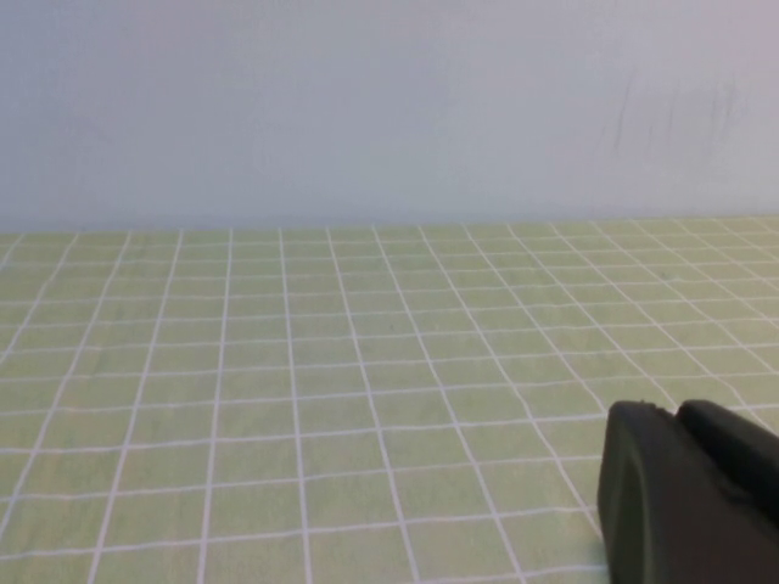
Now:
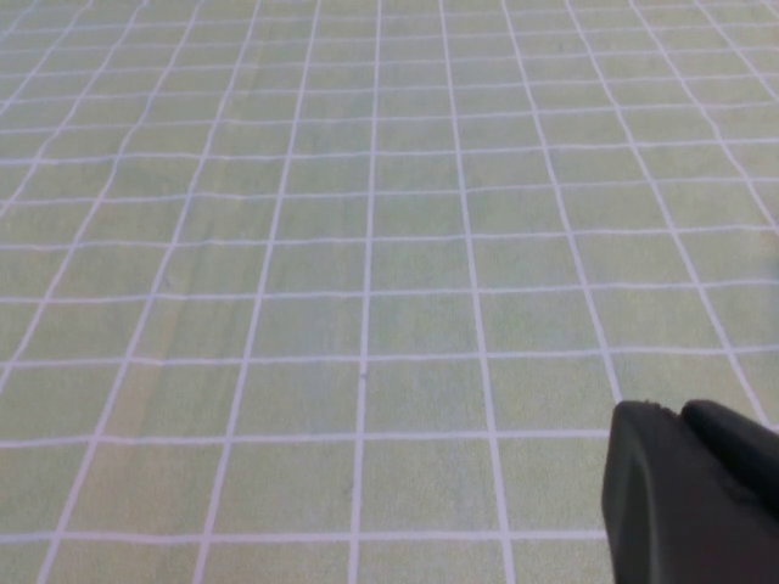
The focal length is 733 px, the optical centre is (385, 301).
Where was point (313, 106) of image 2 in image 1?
[155, 390]
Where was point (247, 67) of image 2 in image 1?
[91, 349]
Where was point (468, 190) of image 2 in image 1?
[306, 478]
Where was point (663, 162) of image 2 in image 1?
[484, 442]
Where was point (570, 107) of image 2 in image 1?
[400, 387]
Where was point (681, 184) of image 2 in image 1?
[500, 465]
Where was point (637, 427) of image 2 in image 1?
on the gripper
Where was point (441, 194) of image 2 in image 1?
[279, 483]
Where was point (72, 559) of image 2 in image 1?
out of view
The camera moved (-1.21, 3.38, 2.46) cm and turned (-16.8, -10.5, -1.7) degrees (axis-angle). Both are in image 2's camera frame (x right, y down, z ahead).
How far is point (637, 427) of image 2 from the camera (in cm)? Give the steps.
In image 1: it moves with the camera, so can't triangulate
Depth by eye ≈ 10.1 cm
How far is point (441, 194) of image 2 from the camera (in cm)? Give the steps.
In image 1: (279, 483)
Lens distortion: small
Corrected for the turn = (279, 483) rotated by (16.8, 10.5, 1.7) degrees = (414, 262)
Disparity in y = 262 - 194 = 68 px
Pixels from centre = 262 - 301 = -39 px
Depth = (focal length · move down - pixels from centre · move ahead) / disparity = (733 · 3.38 - (-39) · 2.46) / 68 = (2477.54 - (-95.94)) / 68 = 2573.48 / 68 = 37.8 cm
